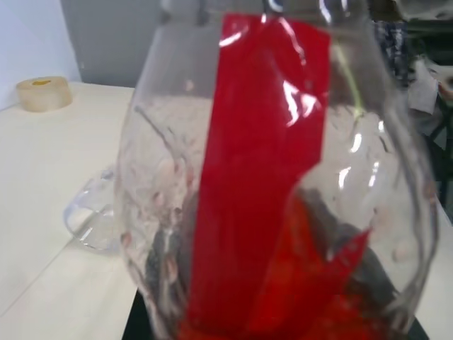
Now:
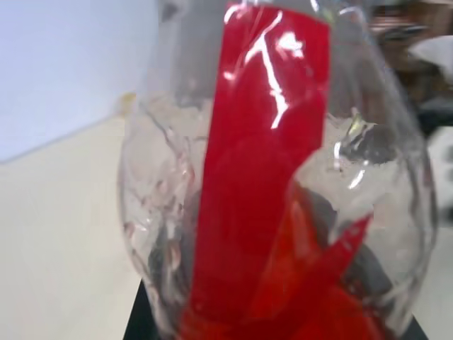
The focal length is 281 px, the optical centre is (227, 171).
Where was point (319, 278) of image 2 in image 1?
on the gripper
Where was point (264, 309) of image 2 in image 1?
on the gripper
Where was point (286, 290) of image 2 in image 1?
on the gripper
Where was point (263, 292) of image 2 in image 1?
on the gripper
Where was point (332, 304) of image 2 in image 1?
on the gripper
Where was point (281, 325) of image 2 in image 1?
on the gripper
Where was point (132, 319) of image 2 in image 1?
on the gripper
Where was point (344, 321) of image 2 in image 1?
on the gripper
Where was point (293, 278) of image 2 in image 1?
on the gripper
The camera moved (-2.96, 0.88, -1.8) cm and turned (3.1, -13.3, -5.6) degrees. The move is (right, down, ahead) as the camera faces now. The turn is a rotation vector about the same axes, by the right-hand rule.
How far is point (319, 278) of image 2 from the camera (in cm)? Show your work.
Same point in image 1: it moves with the camera, so can't triangulate
Depth by eye ≈ 7.4 cm
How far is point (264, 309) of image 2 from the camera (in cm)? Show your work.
Same point in image 1: it moves with the camera, so can't triangulate
Depth by eye ≈ 6.5 cm
